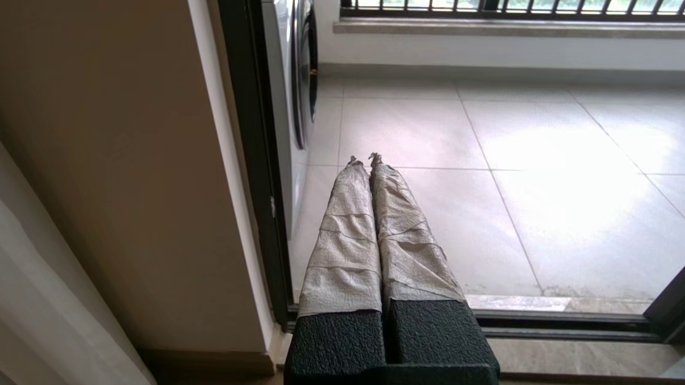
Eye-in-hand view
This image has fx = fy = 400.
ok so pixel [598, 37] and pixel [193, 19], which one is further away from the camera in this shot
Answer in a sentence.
Pixel [598, 37] sits farther back.

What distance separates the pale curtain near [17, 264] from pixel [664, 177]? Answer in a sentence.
It's about 222.9 cm.

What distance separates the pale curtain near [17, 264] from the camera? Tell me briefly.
58.9 cm, roughly.

